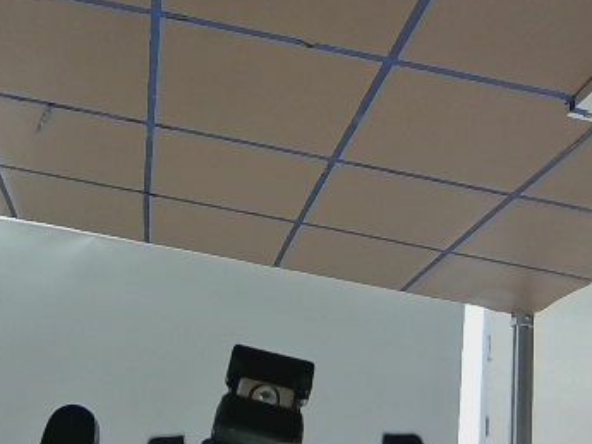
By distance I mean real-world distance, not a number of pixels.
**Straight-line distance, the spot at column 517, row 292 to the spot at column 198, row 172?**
0.63 metres.

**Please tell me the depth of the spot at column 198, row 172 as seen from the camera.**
1.11 metres.

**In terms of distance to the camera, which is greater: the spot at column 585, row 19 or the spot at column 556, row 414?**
The spot at column 556, row 414.

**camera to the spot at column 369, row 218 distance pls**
1.19 metres.

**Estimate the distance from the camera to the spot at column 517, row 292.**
1.41 metres.

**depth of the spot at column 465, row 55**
0.77 metres.

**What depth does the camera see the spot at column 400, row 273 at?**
1.40 metres.

